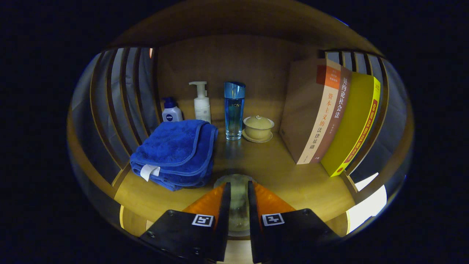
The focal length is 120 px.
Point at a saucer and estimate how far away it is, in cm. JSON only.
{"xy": [268, 138], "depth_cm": 34.1}
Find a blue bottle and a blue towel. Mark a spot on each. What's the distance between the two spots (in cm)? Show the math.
Blue bottle: pixel (235, 87), depth: about 26.7 cm
Blue towel: pixel (176, 149), depth: about 20.0 cm
Gap across the image: about 19.5 cm
Depth gap = 26.7 - 20.0 = 6.7 cm
Distance = sqrt(gap across the image^2 + depth gap^2) = sqrt(19.5^2 + 6.7^2) = 20.6 cm
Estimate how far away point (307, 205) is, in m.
0.16
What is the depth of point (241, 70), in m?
0.30
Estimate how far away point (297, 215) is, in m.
0.06
